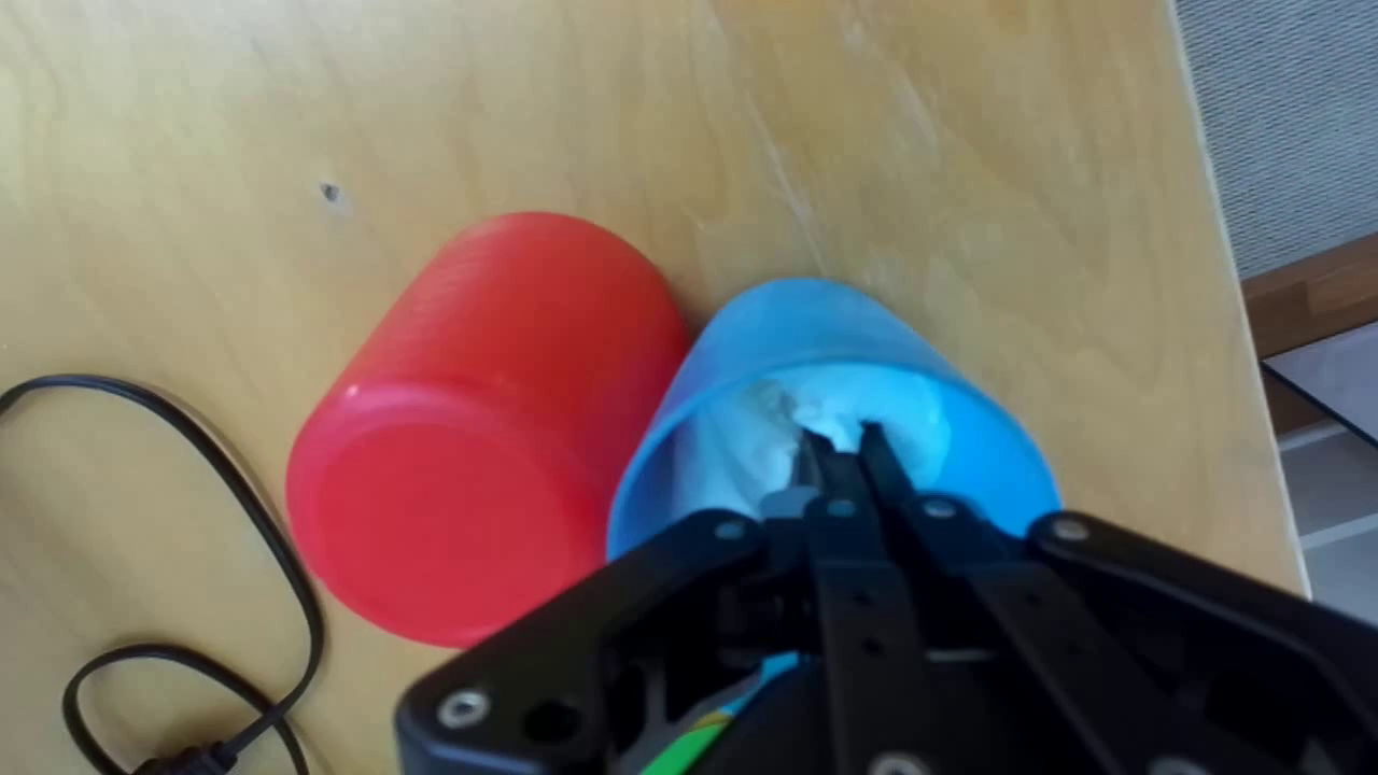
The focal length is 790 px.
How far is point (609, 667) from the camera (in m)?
0.095
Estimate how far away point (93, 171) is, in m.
0.196
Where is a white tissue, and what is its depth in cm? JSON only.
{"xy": [739, 437], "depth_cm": 17.1}
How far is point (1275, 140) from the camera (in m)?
0.908
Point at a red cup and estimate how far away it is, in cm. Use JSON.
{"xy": [470, 434], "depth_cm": 12.6}
